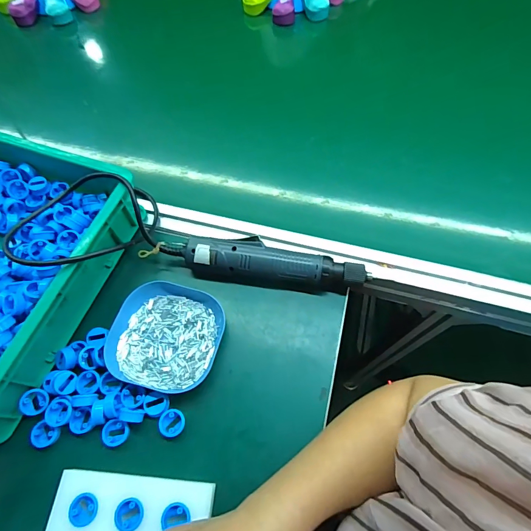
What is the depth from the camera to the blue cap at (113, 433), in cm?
37.4
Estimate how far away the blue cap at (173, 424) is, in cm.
38.1
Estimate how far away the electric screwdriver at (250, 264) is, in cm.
44.9
